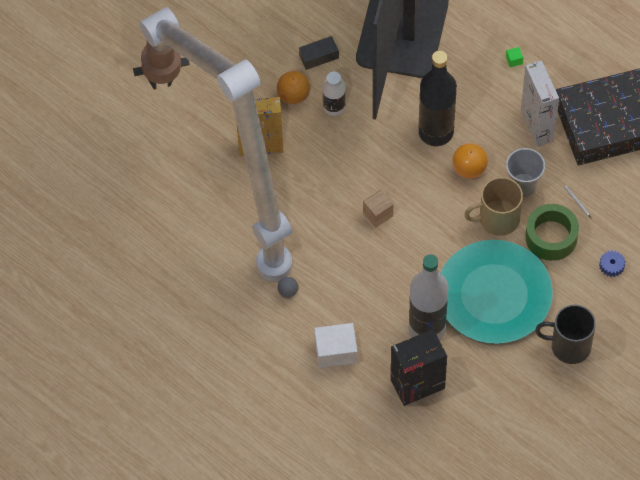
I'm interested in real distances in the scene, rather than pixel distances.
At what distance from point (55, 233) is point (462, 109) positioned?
90.4cm

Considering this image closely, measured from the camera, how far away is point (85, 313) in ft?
18.066

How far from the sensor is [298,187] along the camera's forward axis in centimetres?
563.5

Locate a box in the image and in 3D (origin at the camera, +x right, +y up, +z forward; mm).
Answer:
[336, 345], at (33, -213, 5402)

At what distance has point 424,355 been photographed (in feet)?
17.307

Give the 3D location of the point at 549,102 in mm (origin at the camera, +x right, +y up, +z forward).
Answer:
(472, 283, 5516)

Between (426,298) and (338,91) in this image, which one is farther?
(338,91)

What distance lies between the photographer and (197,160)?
5.668 metres

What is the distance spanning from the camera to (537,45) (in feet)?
18.989

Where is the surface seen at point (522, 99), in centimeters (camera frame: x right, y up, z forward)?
(42.8, 29.7, 566.9)

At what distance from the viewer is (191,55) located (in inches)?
202.24

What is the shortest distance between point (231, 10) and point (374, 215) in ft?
2.028

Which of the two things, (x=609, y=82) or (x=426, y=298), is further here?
(x=609, y=82)

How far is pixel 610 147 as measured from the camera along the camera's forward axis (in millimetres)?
5617

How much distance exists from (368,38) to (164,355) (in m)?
0.858

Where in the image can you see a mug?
(571,333)

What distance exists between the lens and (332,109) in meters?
5.691

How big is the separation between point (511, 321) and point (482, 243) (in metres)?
0.183
